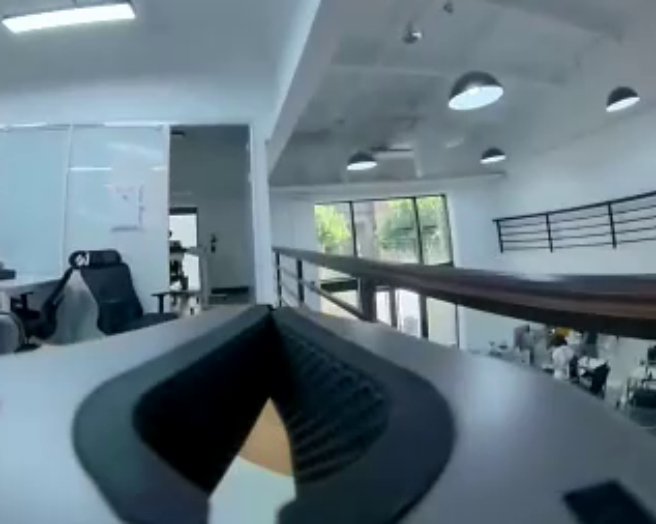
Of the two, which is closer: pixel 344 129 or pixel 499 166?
pixel 344 129

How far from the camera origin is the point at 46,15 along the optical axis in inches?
47.78

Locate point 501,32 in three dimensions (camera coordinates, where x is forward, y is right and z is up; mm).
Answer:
(3282, 2559, 2887)

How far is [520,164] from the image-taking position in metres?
6.41

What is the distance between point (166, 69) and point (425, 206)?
243.14 inches

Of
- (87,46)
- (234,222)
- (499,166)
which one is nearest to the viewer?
(87,46)

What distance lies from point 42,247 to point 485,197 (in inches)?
329.96

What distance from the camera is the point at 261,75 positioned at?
291.9 cm

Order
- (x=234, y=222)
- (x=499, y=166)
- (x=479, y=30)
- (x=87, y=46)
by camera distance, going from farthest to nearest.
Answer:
1. (x=499, y=166)
2. (x=234, y=222)
3. (x=479, y=30)
4. (x=87, y=46)

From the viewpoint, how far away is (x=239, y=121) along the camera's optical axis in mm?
2892

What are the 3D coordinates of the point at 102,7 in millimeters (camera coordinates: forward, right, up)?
(1334, -1610, 1707)

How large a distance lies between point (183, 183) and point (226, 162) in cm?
95.3

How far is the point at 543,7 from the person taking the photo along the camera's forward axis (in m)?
2.79

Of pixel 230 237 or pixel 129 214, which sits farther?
pixel 230 237

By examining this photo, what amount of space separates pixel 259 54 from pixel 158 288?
275.9cm

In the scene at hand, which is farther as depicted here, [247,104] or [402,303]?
[402,303]

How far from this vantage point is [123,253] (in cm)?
267.9

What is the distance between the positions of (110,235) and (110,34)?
2.37m

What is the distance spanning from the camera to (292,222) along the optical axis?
20.013ft

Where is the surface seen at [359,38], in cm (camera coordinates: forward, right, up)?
(318.9, 48.2, 269.6)

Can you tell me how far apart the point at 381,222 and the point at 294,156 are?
247.1 cm

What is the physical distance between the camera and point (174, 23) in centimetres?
246.5

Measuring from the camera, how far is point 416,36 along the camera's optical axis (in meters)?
2.47
